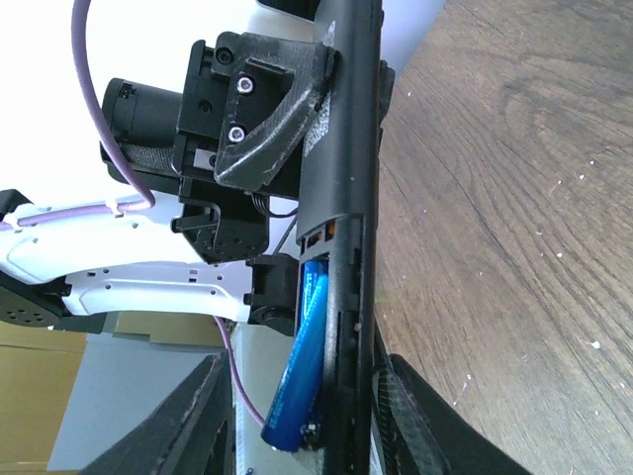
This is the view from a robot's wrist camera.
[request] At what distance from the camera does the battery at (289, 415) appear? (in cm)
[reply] It's roughly 8.9cm from the lens.
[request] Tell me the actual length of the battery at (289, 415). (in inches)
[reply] Best guess, 1.3in.
